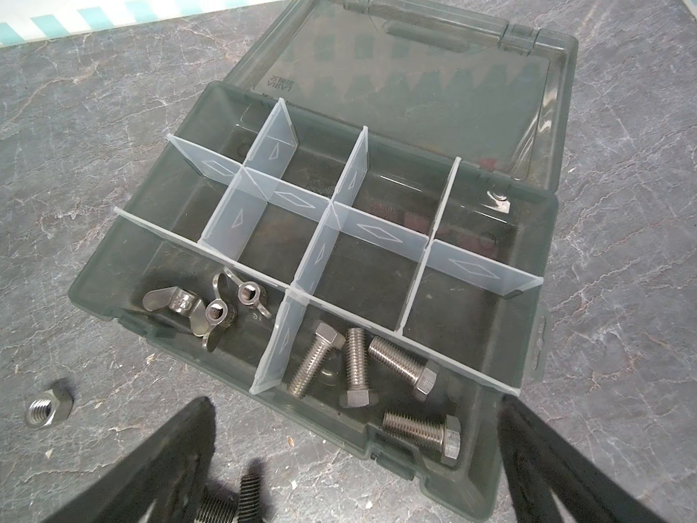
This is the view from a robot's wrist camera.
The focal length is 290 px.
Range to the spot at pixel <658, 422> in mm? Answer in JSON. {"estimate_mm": 203}
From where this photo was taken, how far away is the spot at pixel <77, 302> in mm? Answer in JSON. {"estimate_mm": 207}
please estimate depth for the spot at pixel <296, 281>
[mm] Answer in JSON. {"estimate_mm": 191}
